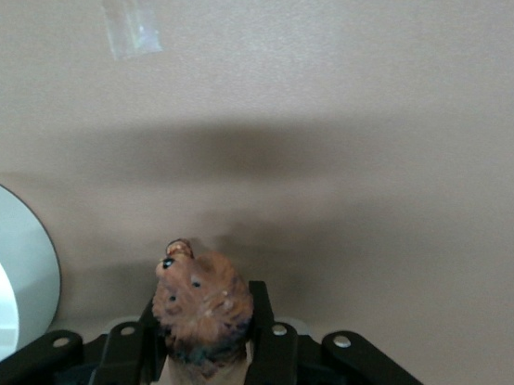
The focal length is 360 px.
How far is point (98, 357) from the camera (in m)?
0.110
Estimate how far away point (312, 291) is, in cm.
18.9
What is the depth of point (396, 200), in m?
0.177
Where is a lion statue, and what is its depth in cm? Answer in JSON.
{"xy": [201, 304], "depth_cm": 11.4}
